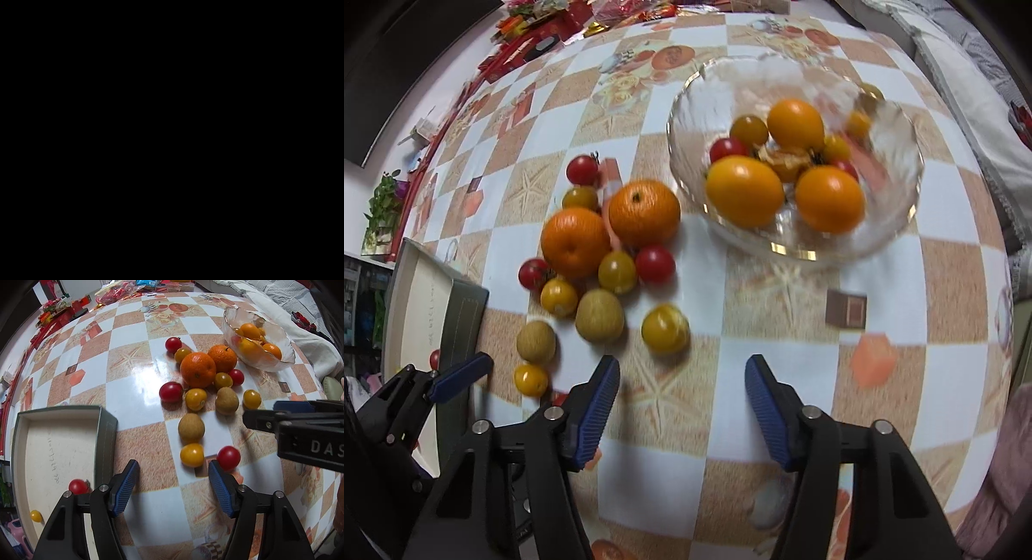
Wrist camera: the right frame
Distance (the yellow tomato located at [665, 329], point [480, 208]): 22.4 centimetres
point [649, 416]–point [726, 398] distance: 4.2 centimetres
proximity winner point [480, 208] vs the yellow tomato located at [665, 329]: The yellow tomato located at [665, 329]
farther from lens, point [649, 416] or point [799, 195]: Point [649, 416]
point [726, 398] depth: 12.4 centimetres
true distance point [799, 195] to point [829, 97]: 8.7 centimetres
